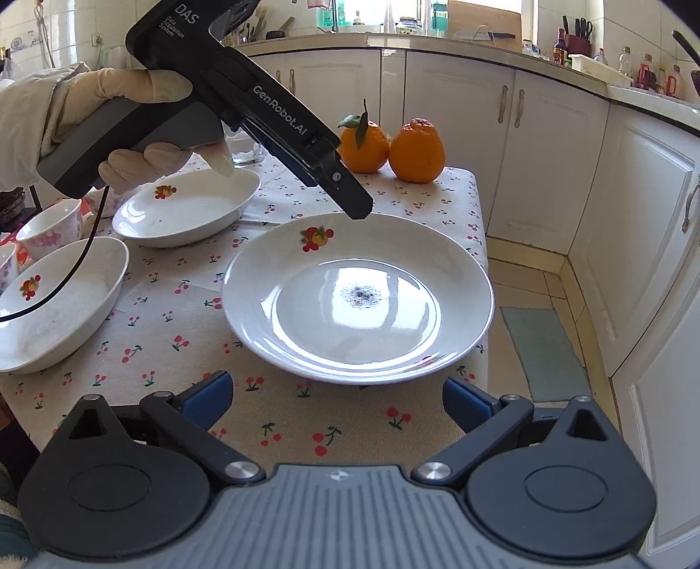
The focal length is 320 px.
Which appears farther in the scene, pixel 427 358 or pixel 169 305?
pixel 169 305

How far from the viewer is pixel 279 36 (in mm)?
1240

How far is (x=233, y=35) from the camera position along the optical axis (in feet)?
3.93

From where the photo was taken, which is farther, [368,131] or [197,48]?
[368,131]

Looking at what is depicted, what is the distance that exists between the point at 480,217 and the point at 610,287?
0.74 meters

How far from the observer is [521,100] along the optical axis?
0.81m

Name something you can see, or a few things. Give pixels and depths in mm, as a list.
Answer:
- pale countertop (481, 44): 717 mm
- counter (262, 420): 164 mm

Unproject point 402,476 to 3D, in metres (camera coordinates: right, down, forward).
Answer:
(0.012, 0.034, 0.055)

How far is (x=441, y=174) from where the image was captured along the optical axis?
0.46m

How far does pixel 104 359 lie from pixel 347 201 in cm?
20.3

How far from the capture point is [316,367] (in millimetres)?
176

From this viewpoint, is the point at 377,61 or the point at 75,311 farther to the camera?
the point at 377,61

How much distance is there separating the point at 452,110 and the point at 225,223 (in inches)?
39.08

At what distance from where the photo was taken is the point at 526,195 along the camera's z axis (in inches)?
40.35

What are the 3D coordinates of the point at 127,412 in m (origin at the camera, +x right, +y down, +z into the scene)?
(-0.060, 0.032, 0.075)

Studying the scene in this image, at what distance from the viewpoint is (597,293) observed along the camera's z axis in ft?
2.64

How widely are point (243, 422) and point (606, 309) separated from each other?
102.6cm

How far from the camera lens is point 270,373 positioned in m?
0.19
